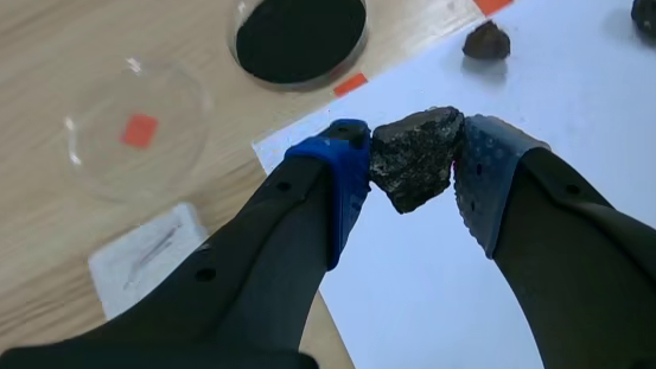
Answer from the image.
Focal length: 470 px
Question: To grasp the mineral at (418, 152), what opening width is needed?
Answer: 2.3 cm

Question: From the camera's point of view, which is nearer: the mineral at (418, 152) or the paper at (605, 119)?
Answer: the mineral

